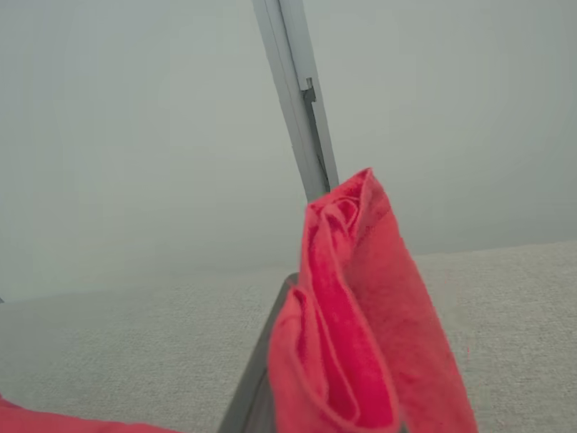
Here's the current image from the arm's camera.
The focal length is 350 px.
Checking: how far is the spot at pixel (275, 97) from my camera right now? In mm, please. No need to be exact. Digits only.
575

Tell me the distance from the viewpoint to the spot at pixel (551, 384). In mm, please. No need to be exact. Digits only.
178

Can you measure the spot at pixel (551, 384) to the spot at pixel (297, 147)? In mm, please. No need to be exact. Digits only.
494

